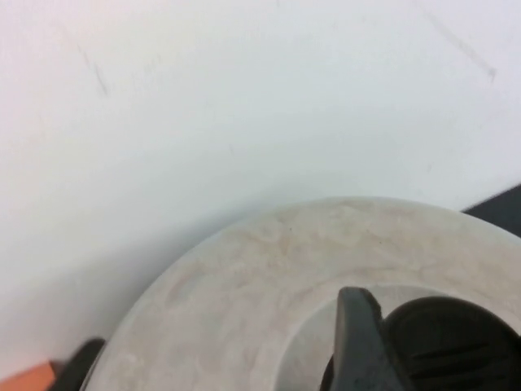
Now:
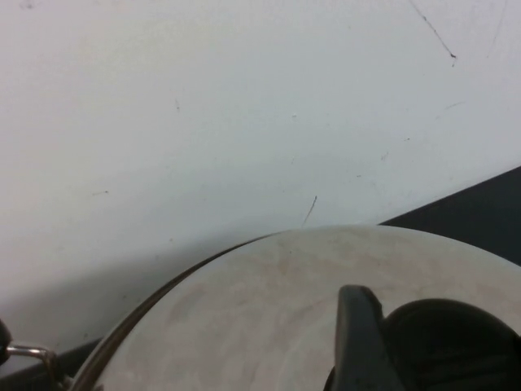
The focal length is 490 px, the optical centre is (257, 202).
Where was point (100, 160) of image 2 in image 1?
[171, 212]
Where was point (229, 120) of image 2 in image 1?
[281, 164]
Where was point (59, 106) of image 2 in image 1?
[136, 174]
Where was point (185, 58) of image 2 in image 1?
[239, 120]
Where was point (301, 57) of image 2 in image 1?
[343, 103]
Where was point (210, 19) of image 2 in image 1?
[259, 86]
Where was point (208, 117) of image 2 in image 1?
[262, 164]
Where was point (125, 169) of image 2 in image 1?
[193, 215]
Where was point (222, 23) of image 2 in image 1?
[270, 87]
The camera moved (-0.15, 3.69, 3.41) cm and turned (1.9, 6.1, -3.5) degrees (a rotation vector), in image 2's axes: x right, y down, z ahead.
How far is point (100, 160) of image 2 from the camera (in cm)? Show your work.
Same point in image 1: (171, 212)
Lens distortion: small
With the camera's turn undone = (171, 212) rotated by (-1.9, -6.1, 3.5) degrees = (115, 222)
Disparity in y = 222 - 160 = 62 px
Pixels from centre = 222 - 202 = 20 px
Depth = (focal length × move down - pixels from centre × move ahead) / disparity = (490 × 3.69 - 20 × 3.41) / 62 = (1808.1 - 68.2) / 62 = 1739.9 / 62 = 28.1 cm
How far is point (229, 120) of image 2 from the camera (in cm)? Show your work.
Same point in image 1: (281, 164)
Lens distortion: small
With the camera's turn undone = (281, 164) rotated by (-1.9, -6.1, 3.5) degrees = (231, 180)
Disparity in y = 180 - 120 = 60 px
Pixels from centre = 180 - 202 = -22 px
Depth = (focal length × move down - pixels from centre × move ahead) / disparity = (490 × 3.69 - (-22) × 3.41) / 60 = (1808.1 - (-75.02)) / 60 = 1883.12 / 60 = 31.4 cm
